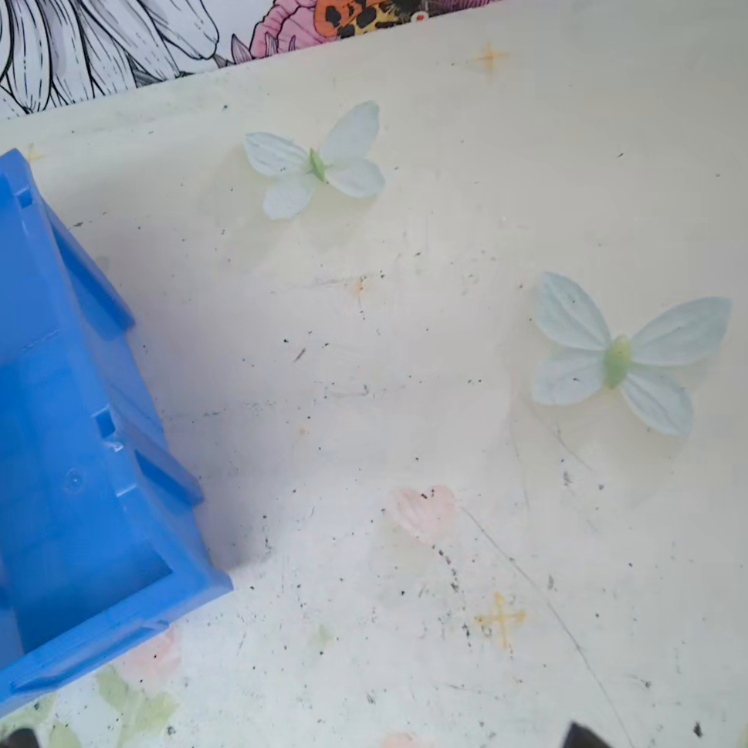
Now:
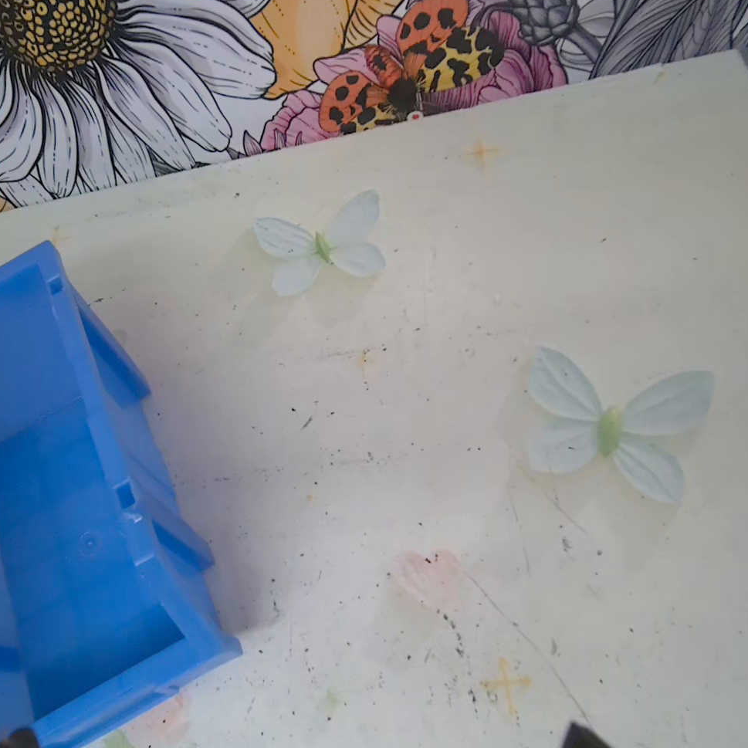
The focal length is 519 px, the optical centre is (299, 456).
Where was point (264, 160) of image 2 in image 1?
[254, 69]
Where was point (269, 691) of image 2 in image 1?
[260, 626]
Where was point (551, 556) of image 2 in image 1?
[551, 491]
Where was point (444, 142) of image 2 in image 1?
[450, 46]
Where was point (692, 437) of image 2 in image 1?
[703, 367]
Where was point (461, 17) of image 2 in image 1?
out of view
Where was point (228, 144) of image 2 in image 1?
[214, 51]
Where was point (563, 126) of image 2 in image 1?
[582, 26]
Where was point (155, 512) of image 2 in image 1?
[140, 444]
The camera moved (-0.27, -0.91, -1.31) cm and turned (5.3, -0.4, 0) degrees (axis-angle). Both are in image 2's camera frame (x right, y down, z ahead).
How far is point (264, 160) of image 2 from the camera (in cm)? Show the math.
In image 1: (254, 69)
Lens distortion: small, but non-square pixels can throw off triangulation
Depth by eye ~ 46.3 cm
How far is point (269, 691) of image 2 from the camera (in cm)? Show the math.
In image 1: (260, 626)
Lens distortion: small, but non-square pixels can throw off triangulation
Depth by eye ~ 30.2 cm
